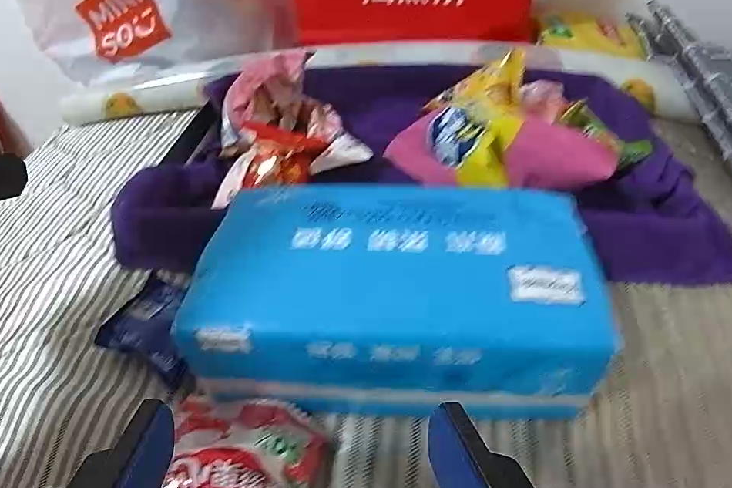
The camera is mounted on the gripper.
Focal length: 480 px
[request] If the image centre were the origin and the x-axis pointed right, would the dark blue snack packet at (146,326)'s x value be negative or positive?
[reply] Negative
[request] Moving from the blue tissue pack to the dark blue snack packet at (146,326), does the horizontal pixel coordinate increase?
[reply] No
